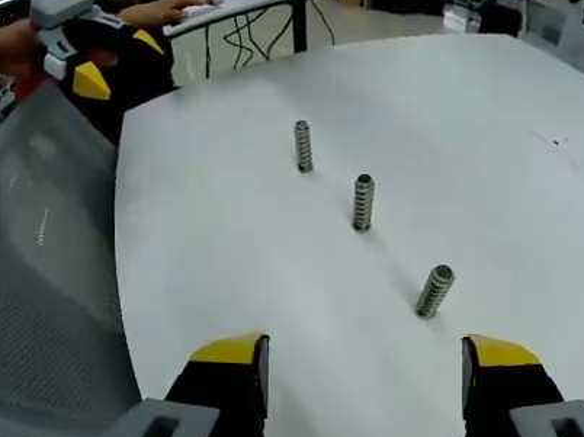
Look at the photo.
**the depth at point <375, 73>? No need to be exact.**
Estimated at 50 cm.

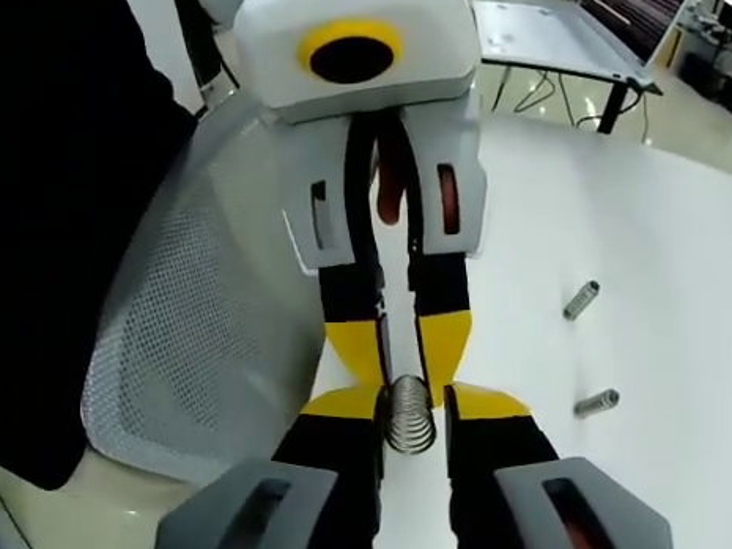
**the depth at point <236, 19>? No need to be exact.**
Estimated at 6 cm.

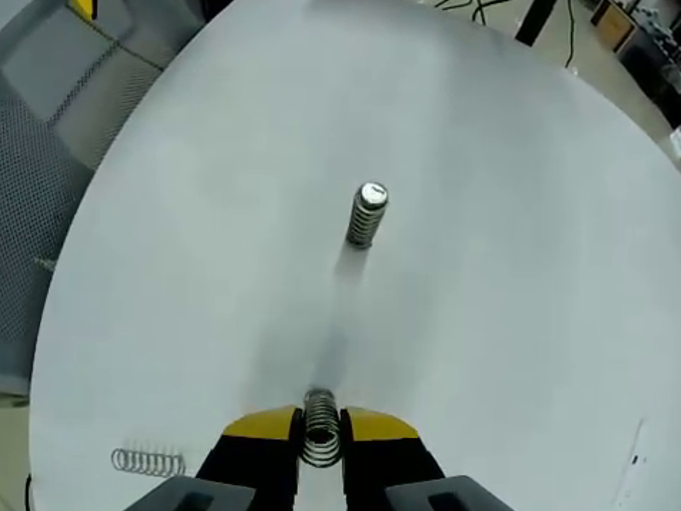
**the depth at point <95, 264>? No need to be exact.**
Estimated at 17 cm.

